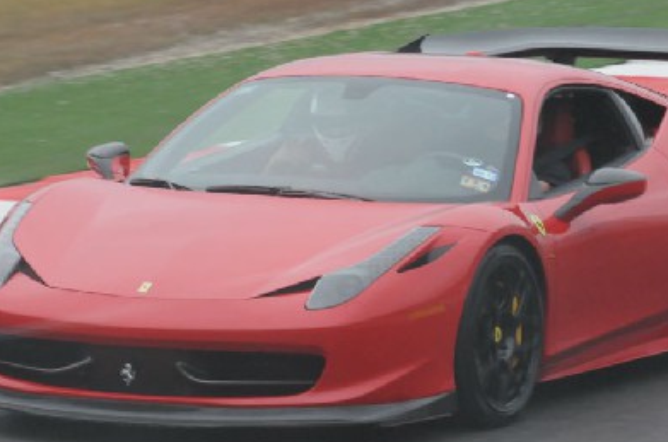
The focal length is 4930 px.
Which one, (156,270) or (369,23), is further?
(369,23)

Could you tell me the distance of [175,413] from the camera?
14.8m

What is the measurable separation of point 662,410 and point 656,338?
121cm

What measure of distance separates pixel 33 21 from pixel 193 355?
29247 mm

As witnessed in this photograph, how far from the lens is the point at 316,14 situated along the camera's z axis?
144 ft

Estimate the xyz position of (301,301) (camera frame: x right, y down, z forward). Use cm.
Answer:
(-10, 24, 1493)

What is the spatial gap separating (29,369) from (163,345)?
69 centimetres

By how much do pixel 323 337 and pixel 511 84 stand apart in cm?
286

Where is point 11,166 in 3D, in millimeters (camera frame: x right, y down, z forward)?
(-1903, -322, 29039)

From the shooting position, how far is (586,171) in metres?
17.8

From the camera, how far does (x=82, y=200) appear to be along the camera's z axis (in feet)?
54.6

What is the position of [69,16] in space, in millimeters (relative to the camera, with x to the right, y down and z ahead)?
(-2383, -1845, 44365)

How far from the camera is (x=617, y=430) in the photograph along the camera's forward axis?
52.2ft

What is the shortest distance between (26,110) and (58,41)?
303 inches

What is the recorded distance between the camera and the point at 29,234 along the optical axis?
53.0 ft

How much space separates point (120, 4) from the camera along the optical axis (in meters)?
45.4

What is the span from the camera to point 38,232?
16158mm

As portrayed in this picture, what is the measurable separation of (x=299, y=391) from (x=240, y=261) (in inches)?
20.8

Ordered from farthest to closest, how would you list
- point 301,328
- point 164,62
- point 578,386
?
1. point 164,62
2. point 578,386
3. point 301,328

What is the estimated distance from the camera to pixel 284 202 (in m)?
16.2

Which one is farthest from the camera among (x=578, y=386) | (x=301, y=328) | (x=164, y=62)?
(x=164, y=62)

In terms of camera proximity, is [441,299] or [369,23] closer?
[441,299]
